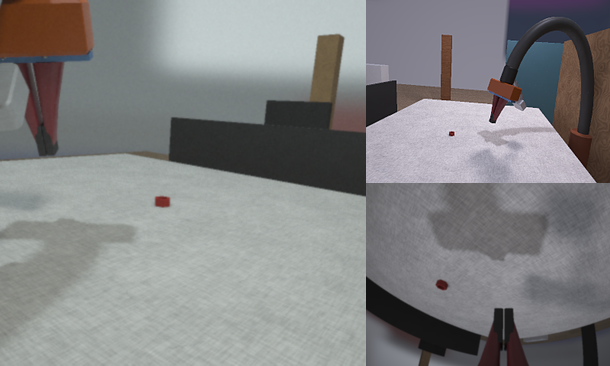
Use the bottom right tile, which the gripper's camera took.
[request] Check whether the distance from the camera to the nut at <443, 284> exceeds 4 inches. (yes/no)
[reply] Yes
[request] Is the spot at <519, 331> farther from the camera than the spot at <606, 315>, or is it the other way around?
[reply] The spot at <519, 331>
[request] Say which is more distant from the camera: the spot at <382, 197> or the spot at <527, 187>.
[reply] The spot at <382, 197>
